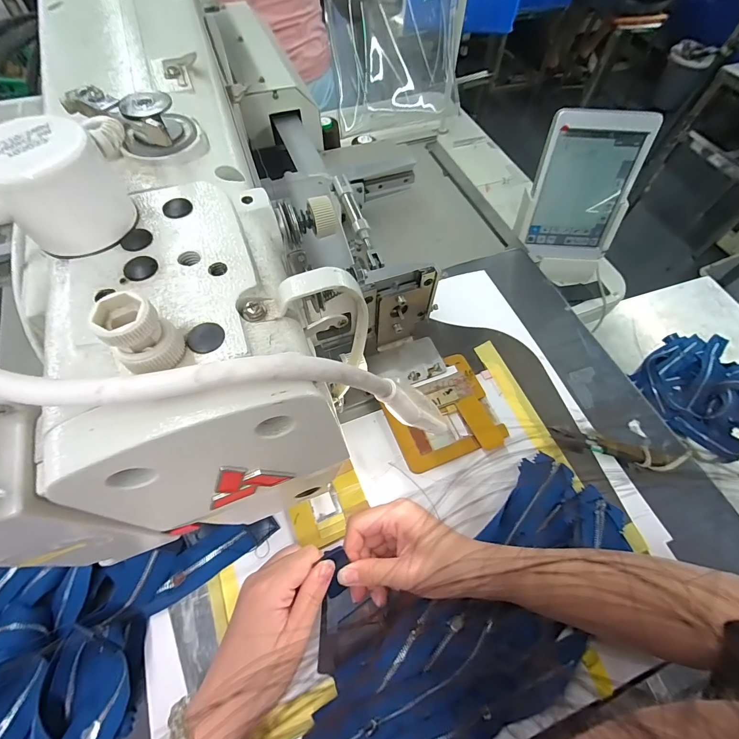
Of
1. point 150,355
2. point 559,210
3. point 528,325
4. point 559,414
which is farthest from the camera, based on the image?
point 559,210

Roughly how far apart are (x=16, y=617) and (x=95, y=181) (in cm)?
34.5

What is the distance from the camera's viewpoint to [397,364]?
409 millimetres

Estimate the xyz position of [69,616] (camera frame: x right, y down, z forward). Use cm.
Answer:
(-23.8, 19.6, 28.7)

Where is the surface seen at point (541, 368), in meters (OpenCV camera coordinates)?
(0.203, 0.000, 0.420)

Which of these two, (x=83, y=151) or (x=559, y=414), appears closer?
(x=83, y=151)

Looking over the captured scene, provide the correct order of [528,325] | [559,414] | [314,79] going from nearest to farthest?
[559,414]
[528,325]
[314,79]

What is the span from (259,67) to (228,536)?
67.1 centimetres

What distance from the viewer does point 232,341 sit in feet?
0.420

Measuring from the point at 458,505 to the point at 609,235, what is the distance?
0.535 m

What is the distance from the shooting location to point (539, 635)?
0.297m

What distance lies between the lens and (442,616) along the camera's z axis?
28.7 cm

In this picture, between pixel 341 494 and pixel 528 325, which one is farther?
pixel 528 325

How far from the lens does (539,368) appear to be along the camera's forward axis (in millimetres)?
420

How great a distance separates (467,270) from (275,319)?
426 millimetres

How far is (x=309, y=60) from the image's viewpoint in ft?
3.378

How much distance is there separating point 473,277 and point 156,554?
0.477 m

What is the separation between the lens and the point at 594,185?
55.7cm

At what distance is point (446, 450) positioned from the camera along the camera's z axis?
37.1cm

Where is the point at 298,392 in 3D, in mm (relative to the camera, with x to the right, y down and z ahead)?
(-24, 8, 125)

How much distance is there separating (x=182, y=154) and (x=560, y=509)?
1.303ft

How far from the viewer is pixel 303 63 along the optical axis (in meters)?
1.033

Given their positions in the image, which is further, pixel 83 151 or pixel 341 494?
pixel 341 494
